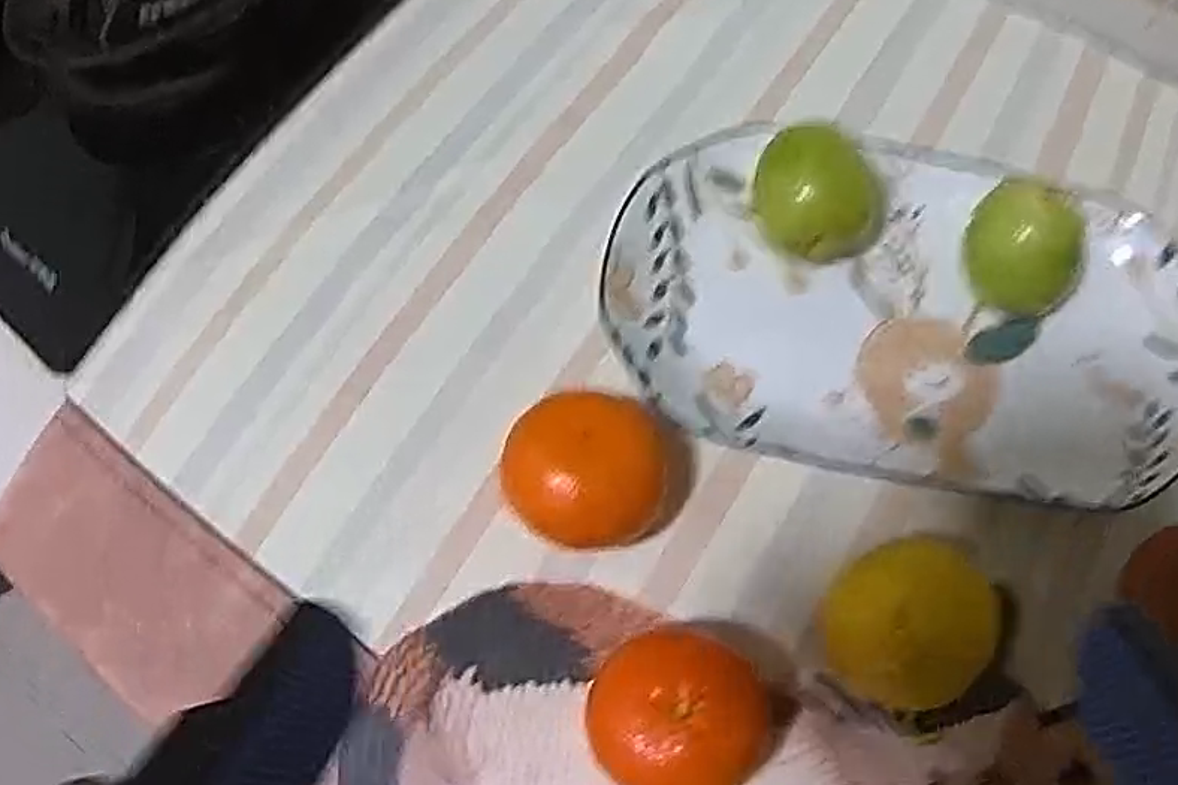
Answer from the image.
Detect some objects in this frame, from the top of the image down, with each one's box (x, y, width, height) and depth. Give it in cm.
green fruit: [750, 123, 136, 140]; 36.5 cm
green fruit: [963, 179, 122, 138]; 35.0 cm
orange fruit: [499, 390, 171, 159]; 31.6 cm
yellow lemon: [816, 537, 187, 176]; 28.5 cm

